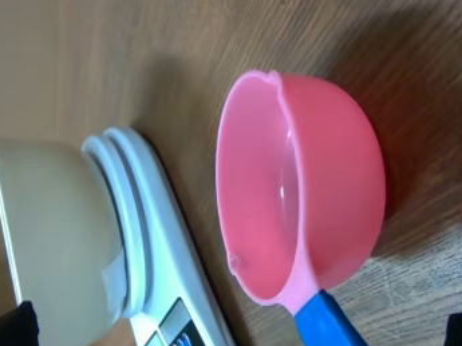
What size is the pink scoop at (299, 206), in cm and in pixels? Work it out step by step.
Real size ≈ 7.0 cm
Edges: (295, 314), (305, 77)
Size in pixels = sqrt((305 - 295)^2 + (314 - 77)^2) = 237 px
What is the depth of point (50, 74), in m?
0.609
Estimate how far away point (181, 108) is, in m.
0.268
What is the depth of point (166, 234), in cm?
27.0
